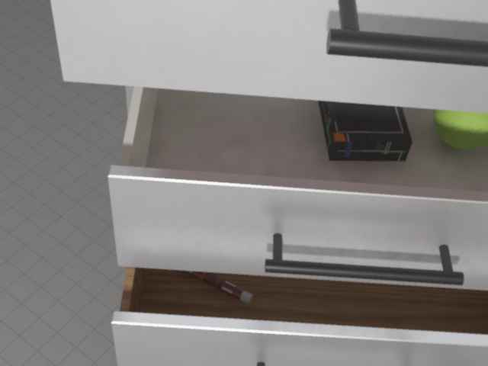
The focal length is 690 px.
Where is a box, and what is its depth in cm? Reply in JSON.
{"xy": [364, 132], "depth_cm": 70.1}
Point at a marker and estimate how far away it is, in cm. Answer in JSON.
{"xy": [222, 285], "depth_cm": 75.8}
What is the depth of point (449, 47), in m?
0.291
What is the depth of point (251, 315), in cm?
74.9
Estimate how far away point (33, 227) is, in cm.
82.1
